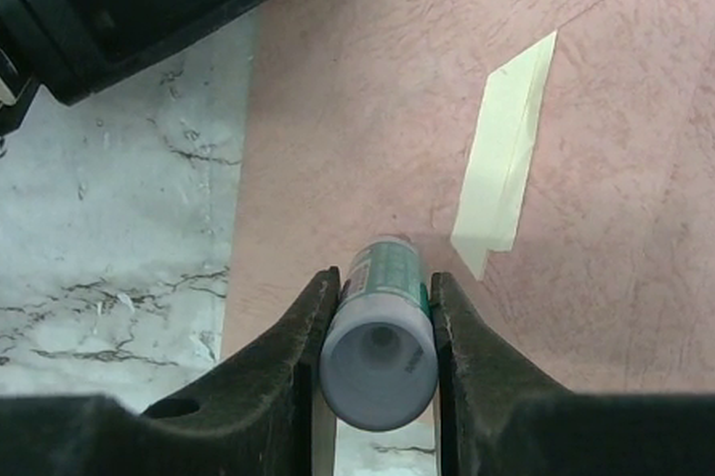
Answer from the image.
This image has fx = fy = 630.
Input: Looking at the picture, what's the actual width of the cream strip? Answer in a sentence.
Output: That'd be about 1.6 centimeters.
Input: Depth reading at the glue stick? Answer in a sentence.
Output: Its depth is about 10.2 centimeters.
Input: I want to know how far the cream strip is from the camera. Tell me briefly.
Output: About 16.2 centimeters from the camera.
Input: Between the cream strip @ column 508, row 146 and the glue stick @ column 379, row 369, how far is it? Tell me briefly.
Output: Somewhere around 7.9 centimeters.
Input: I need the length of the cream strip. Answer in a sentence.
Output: It's about 6.1 centimeters long.
